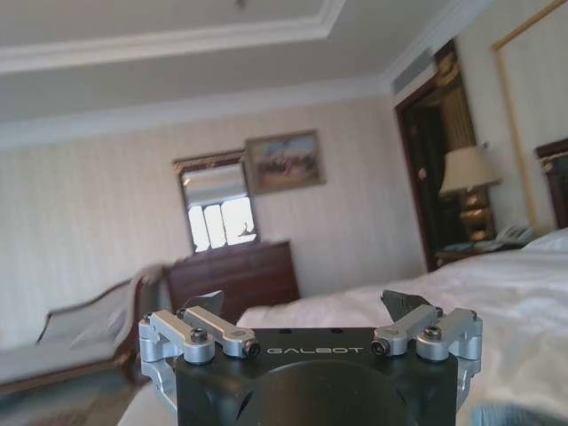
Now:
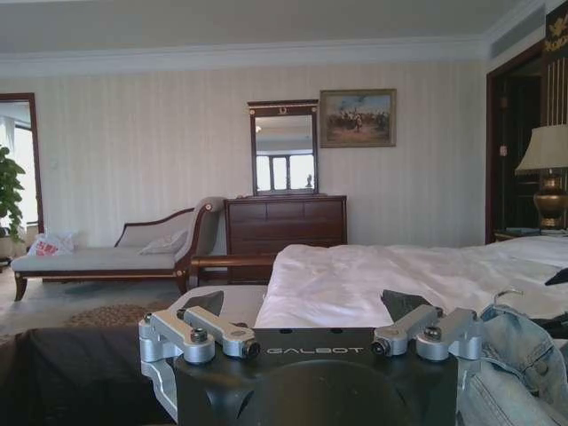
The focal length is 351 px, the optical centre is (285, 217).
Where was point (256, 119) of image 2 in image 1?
[185, 175]
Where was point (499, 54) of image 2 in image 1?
[400, 90]
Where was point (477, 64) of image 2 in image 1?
[384, 99]
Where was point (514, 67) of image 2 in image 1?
[416, 100]
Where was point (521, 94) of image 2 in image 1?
[426, 122]
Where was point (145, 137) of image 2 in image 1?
[62, 211]
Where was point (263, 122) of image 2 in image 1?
[191, 178]
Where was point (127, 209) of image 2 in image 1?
[49, 296]
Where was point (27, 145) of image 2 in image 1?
out of view
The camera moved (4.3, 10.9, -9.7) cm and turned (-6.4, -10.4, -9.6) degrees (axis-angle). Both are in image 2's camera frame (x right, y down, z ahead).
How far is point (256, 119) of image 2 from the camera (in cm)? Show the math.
Same point in image 1: (185, 175)
Lens distortion: small
With the camera's turn undone = (185, 175) rotated by (6.4, 10.4, 9.6) degrees = (261, 126)
Shift in y = 126 − 119 = 7 px, too small to triangulate
Depth by eye ≈ 368.0 cm
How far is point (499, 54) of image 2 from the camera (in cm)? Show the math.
Same point in image 1: (400, 90)
Lens distortion: small
With the camera's turn undone = (400, 90) rotated by (6.4, 10.4, 9.6) degrees = (510, 60)
Shift in x = 510 − 499 = 11 px
Pixels from centre = 510 − 285 = 225 px
Depth = (focal length × move right − pixels from centre × move ahead) ÷ shift = (351 × 4.3 − 225 × (-9.7)) ÷ 11 = (1509.3 − (-2182.5)) ÷ 11 = 3691.8 ÷ 11 = 335.6 cm
